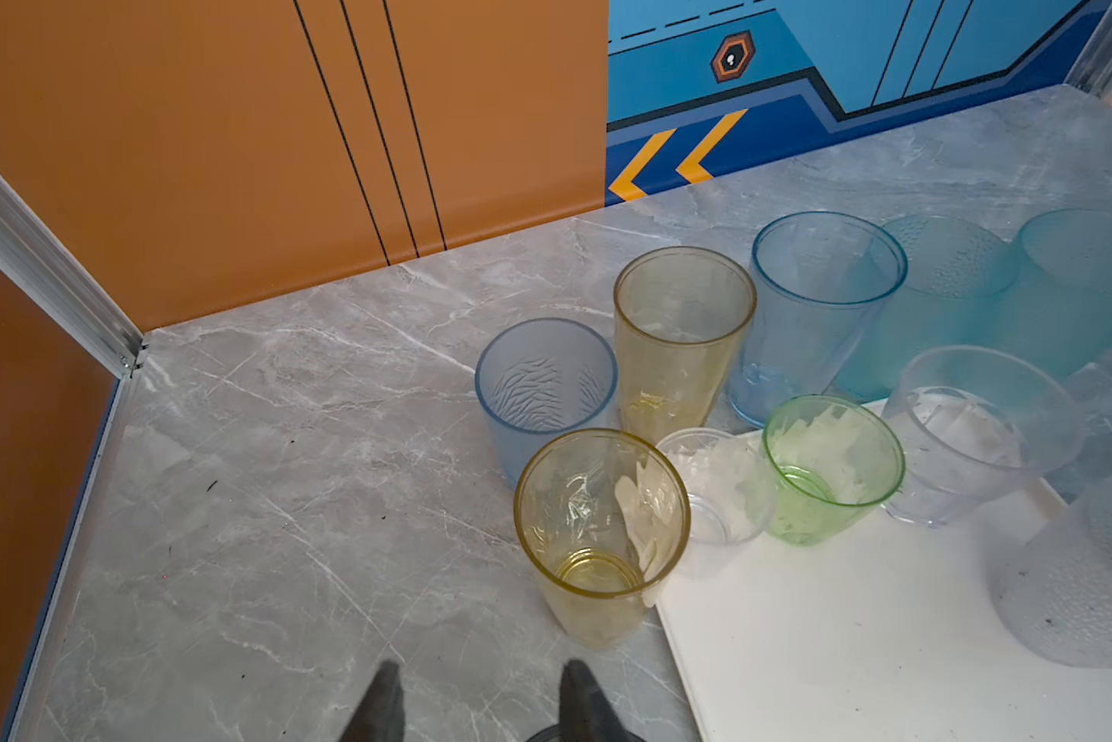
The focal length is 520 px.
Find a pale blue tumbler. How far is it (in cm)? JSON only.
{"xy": [826, 262], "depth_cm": 35.7}
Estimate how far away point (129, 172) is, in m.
0.514
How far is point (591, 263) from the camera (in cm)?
55.8
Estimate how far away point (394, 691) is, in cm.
8.8
